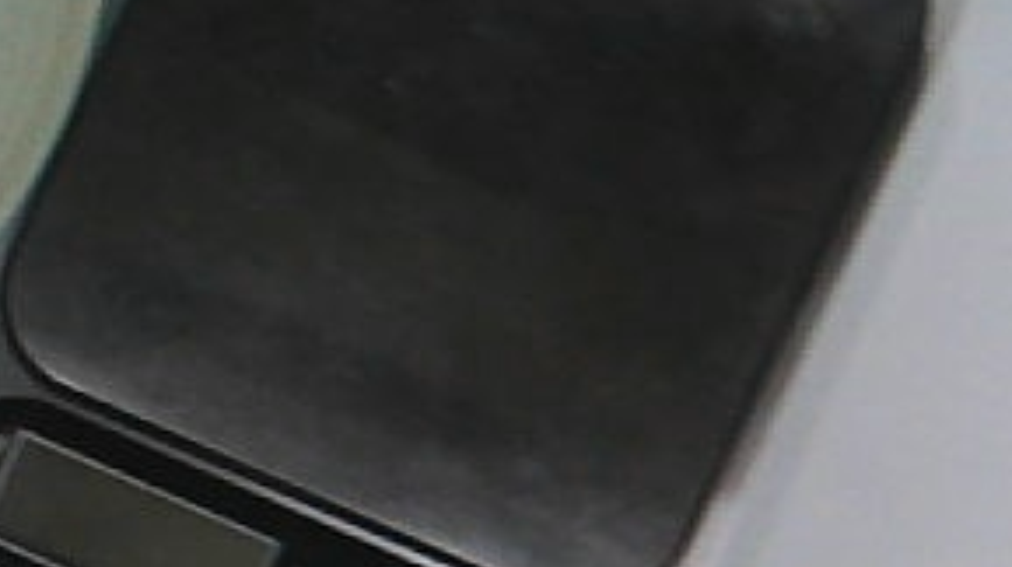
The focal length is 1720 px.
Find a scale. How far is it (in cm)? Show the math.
Position in the image: (509, 68)
Opposite edges: (76, 116), (758, 426)
Apparent span = sqrt((758 - 76)^2 + (426 - 116)^2) = 749 px
Real span: about 13.7 cm
Depth = focal length * real span / apparent span = 1720 * 13.7 / 749 = 31.5 cm
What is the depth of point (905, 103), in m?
0.319
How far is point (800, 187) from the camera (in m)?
0.313
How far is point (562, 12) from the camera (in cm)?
31.6
